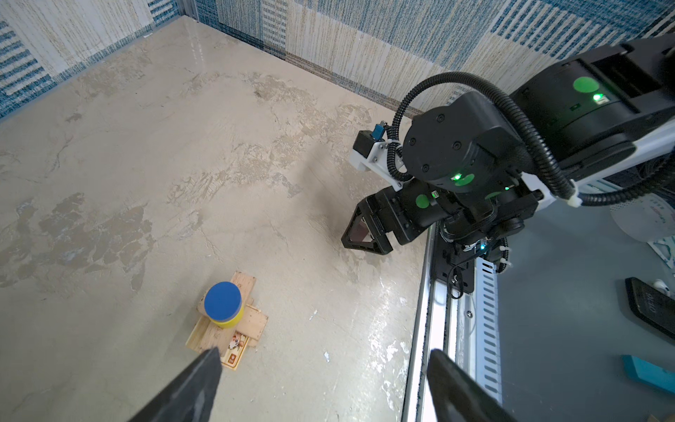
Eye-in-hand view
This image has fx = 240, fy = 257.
Please report the distance between the lens and the yellow cylinder at (x=231, y=322). Measure in centimetres. Round it.
Answer: Around 22 centimetres
What depth would a depth sensor at the camera report for the blue disc at (x=222, y=301)? Measure in centimetres. Round it.
Answer: Around 21 centimetres
How distant is pixel (x=593, y=227) from the blue disc at (x=222, y=301)? Measure in centimetres. Round it.
Answer: Around 74 centimetres
Pixel (x=598, y=69) vs pixel (x=593, y=227), which is nearer the lens?
Answer: Pixel (x=598, y=69)
Is pixel (x=540, y=379) further back in the scene than pixel (x=286, y=82)?
Answer: No
How far does the camera sit from pixel (x=365, y=218)? Measure in centimetres. Round it.
Answer: Around 29 centimetres
Report the depth value at pixel (x=127, y=180). Measure in centimetres. Round it.
Answer: Around 37 centimetres
